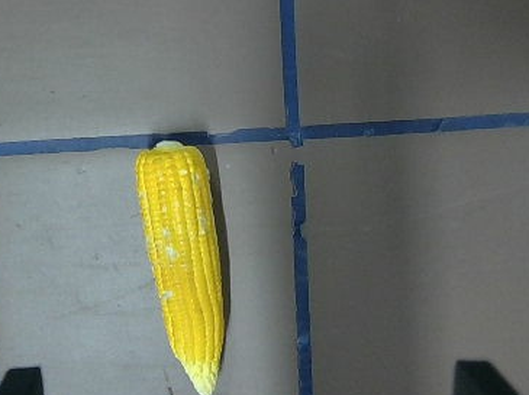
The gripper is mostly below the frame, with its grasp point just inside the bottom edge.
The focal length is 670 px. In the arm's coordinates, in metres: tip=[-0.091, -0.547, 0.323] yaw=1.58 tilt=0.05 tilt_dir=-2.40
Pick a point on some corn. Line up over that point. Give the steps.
Corn: at (184, 259)
Spot straight below the gripper: (226, 182)
Gap right in the image: about -0.029 m
Gap up in the image: about -0.047 m
Image right, in the arm's axes = (cos(yaw), sin(yaw)) = (cos(1.58), sin(1.58)) = (-0.009, 1.000)
Image up, in the arm's axes = (-sin(yaw), cos(yaw)) = (-1.000, -0.009)
Move = gap right * image right + gap up * image up = -0.029 * (-0.009, 1.000) + (-0.047) * (-1.000, -0.009) = (0.047, -0.029) m
New position = tip + move = (-0.091, -0.547) + (0.047, -0.029) = (-0.044, -0.576) m
Length of the move = sqrt(0.047^2 + (-0.029)^2) = 0.055 m
Already lined up (within 0.02 m)? 0.055 >= 0.02, so no
